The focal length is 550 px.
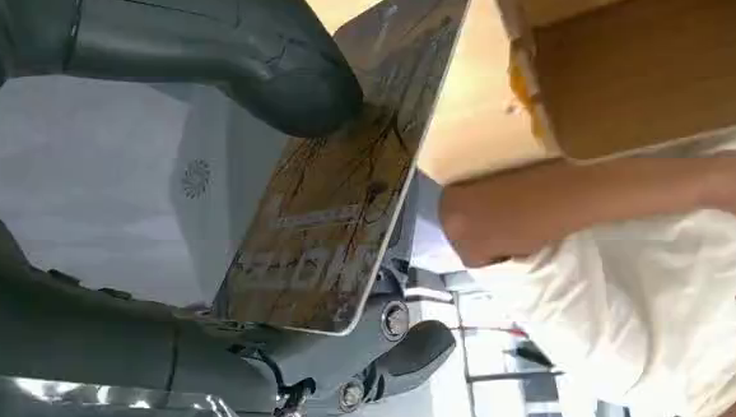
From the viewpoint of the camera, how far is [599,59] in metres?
0.223

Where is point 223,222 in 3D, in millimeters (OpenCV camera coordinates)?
(-307, 30, 1153)

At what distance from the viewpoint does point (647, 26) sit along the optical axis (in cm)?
21.8

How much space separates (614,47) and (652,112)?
0.032 m

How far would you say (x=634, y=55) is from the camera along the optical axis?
0.714 ft

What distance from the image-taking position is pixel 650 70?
21.4 centimetres

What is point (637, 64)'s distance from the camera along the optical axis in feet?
0.710

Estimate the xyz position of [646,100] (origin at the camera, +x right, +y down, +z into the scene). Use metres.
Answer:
(0.104, -0.041, 0.212)

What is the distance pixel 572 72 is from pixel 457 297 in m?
5.788

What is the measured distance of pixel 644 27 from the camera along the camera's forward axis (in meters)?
0.219

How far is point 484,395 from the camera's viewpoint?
5.530 meters

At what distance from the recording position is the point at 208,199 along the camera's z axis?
1195mm
